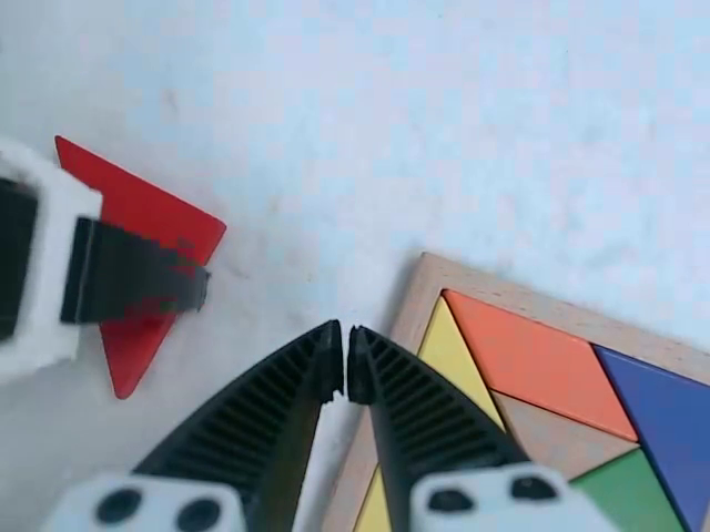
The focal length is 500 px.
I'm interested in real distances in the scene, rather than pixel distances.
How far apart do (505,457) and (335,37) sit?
0.165 m

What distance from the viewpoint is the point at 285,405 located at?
0.333ft

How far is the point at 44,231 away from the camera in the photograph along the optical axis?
99mm

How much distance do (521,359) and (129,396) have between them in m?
0.135

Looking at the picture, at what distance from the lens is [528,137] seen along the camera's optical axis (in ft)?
0.608

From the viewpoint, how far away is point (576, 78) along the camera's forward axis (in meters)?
0.188

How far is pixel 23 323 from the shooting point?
10.0cm

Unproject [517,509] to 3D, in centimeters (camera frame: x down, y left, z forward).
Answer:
(3.4, -2.2, 7.1)

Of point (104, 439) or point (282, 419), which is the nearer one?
point (282, 419)

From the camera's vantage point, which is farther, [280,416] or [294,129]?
[294,129]

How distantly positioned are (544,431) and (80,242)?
0.146m

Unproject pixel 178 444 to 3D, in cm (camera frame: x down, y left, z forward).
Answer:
(3.1, 3.2, 8.8)

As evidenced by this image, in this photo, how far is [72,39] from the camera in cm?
20.0

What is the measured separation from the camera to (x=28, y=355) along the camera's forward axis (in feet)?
0.334

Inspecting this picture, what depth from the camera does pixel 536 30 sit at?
19.0 centimetres

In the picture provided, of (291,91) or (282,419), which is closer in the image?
(282,419)

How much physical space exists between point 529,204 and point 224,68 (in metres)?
0.128

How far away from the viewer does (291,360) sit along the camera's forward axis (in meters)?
0.117

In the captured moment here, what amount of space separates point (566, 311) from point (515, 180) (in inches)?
2.00

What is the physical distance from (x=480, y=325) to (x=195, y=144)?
4.93 inches

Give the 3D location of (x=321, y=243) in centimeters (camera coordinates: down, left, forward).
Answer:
(-0.8, 1.6, 18.3)
